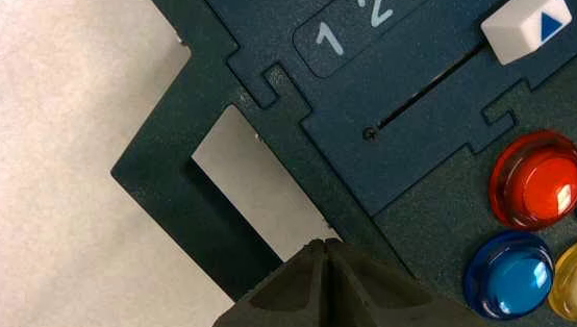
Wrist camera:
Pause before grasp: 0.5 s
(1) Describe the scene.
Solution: A dark board with a handle-like opening at its corner lies on a pale surface. It has a blue panel with white numbers, a white slider knob beside a thin slot, and round red, blue and yellow buttons. Dark gripper fingers reach in from the bottom edge.
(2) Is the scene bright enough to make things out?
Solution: Yes, the light is good enough to make out the main objects, though the board itself is dark.
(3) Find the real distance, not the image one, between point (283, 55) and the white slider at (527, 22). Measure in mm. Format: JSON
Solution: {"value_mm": 63}
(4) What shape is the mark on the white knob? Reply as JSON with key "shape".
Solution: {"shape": "triangle"}
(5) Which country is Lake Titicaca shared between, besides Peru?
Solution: Bolivia
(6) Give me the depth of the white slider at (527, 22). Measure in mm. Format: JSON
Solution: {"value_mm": 114}
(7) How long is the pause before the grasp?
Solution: The pause before the grasp is 0.5 s.
